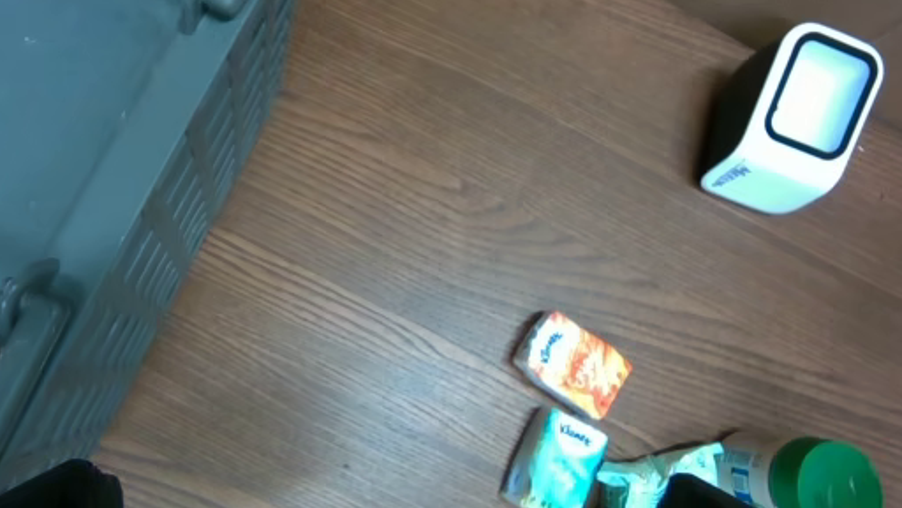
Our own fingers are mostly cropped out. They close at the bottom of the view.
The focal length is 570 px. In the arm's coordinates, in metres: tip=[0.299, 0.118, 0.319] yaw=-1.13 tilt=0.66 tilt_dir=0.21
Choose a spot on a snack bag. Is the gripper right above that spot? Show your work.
Snack bag: at (571, 364)
Spot straight below the gripper: (303, 420)
Offset right in the image: about 0.194 m
Offset up in the image: about 0.042 m
Image right, in the arm's axes = (cos(yaw), sin(yaw)) = (cos(-1.13), sin(-1.13)) = (0.427, -0.904)
Image up, in the arm's axes = (-sin(yaw), cos(yaw)) = (0.904, 0.427)
Move = offset right * image right + offset up * image up = 0.194 * (0.427, -0.904) + 0.042 * (0.904, 0.427) = (0.121, -0.157) m
New position = tip + move = (0.299, 0.118) + (0.121, -0.157) = (0.420, -0.039) m
Distance to move = sqrt(0.121^2 + (-0.157)^2) = 0.198 m
Lined up (within 0.02 m)? 0.198 >= 0.02, so no
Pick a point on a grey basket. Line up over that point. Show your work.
Grey basket: at (43, 101)
Spot straight below the gripper: (303, 420)
Offset right in the image: about -0.189 m
Offset up in the image: about 0.215 m
Image right, in the arm's axes = (cos(yaw), sin(yaw)) = (cos(-1.13), sin(-1.13)) = (0.427, -0.904)
Image up, in the arm's axes = (-sin(yaw), cos(yaw)) = (0.904, 0.427)
Move = offset right * image right + offset up * image up = -0.189 * (0.427, -0.904) + 0.215 * (0.904, 0.427) = (0.114, 0.263) m
New position = tip + move = (0.299, 0.118) + (0.114, 0.263) = (0.413, 0.381) m
Distance to move = sqrt(0.114^2 + 0.263^2) = 0.287 m
Already lined up (within 0.02 m)? 0.287 >= 0.02, so no
